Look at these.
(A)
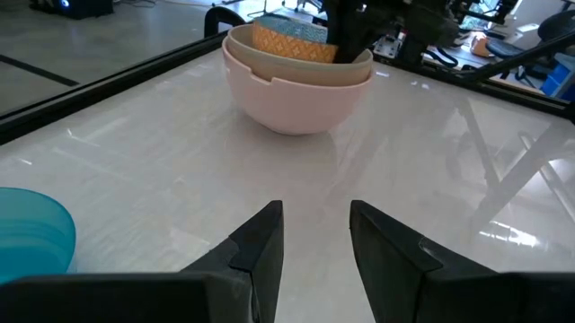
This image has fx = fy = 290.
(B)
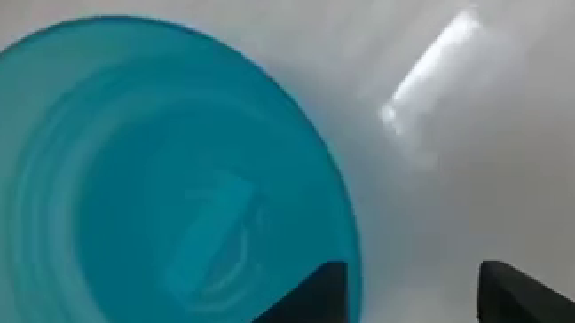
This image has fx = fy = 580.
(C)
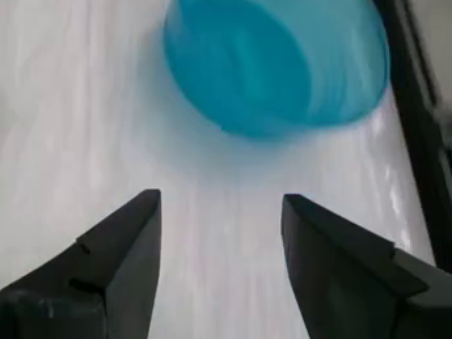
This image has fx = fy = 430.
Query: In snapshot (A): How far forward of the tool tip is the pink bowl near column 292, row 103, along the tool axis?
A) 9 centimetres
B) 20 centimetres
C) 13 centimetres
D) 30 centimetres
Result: B
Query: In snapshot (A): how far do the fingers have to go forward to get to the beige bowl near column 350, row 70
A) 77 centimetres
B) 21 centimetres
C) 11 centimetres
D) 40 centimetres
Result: B
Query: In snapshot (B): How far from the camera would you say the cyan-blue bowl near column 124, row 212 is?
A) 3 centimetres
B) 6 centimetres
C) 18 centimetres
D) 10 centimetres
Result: C
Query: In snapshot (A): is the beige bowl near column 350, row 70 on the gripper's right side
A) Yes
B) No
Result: A
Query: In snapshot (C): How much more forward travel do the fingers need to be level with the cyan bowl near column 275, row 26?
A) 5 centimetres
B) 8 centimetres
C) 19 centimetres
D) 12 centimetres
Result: C
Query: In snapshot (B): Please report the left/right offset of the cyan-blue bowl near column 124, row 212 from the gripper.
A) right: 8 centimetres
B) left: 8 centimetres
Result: B
